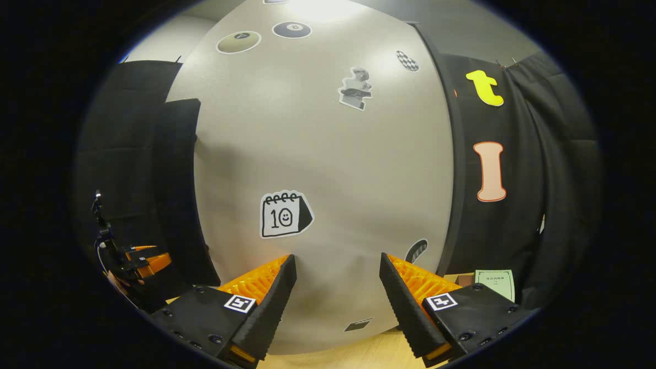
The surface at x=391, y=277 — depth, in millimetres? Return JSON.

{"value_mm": 108}

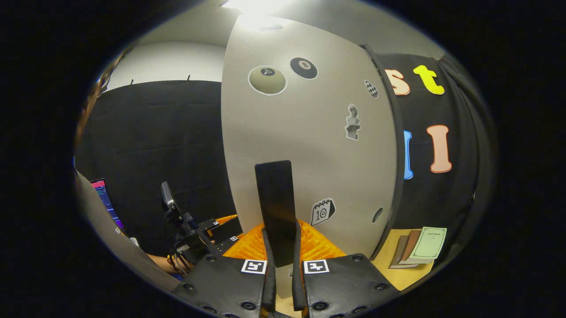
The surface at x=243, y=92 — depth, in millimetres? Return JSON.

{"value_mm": 129}

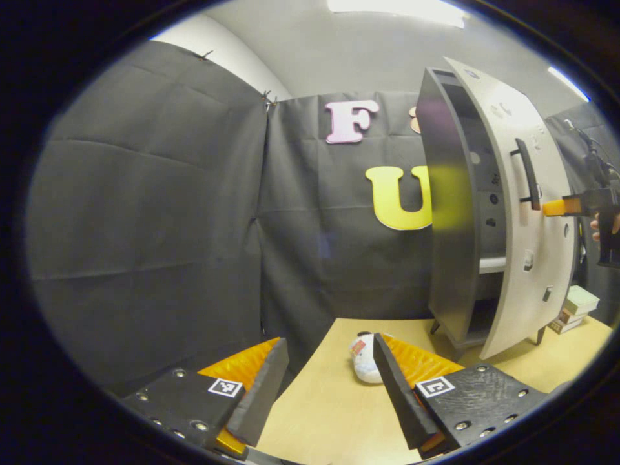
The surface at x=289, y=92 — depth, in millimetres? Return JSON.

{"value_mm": 2251}

